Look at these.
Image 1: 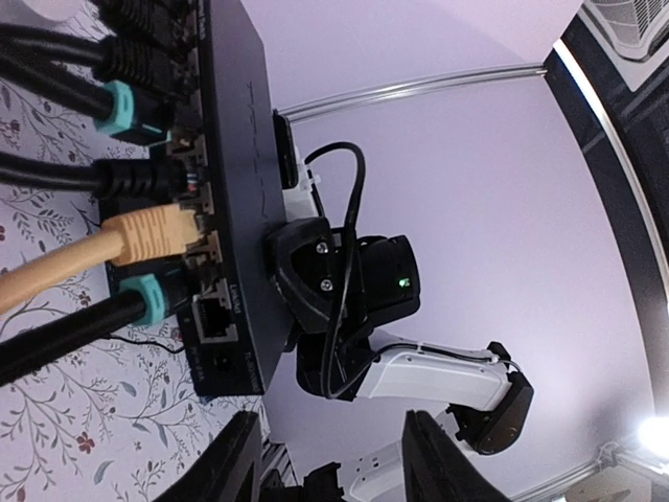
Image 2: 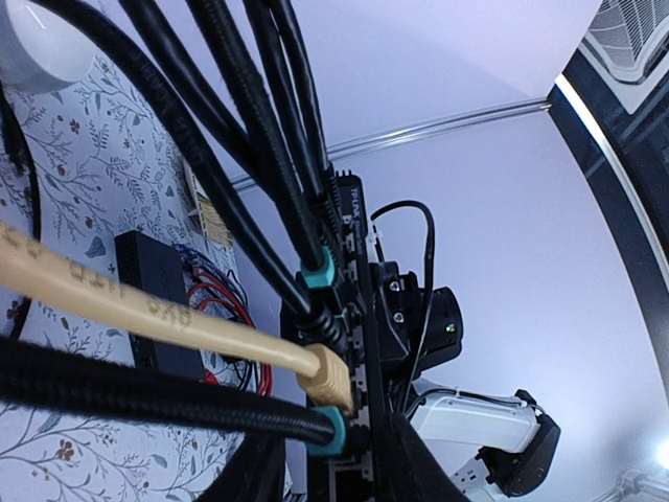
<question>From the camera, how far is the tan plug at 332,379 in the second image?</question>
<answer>around 82 millimeters</answer>
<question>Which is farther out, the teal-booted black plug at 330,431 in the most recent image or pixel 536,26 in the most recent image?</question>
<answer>pixel 536,26 in the most recent image</answer>
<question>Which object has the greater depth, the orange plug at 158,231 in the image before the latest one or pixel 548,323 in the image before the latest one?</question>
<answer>pixel 548,323 in the image before the latest one</answer>
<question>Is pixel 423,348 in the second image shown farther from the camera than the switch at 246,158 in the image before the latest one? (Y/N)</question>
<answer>Y</answer>
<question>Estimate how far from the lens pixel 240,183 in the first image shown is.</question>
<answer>around 118 millimeters</answer>
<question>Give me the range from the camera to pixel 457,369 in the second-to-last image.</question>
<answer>around 339 millimeters</answer>
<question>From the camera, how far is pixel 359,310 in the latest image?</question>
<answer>around 120 millimeters</answer>
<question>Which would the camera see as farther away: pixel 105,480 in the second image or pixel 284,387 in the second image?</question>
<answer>pixel 284,387 in the second image</answer>
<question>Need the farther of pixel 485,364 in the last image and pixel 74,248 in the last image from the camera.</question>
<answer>pixel 485,364 in the last image</answer>
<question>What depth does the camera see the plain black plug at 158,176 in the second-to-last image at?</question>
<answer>around 80 millimeters</answer>
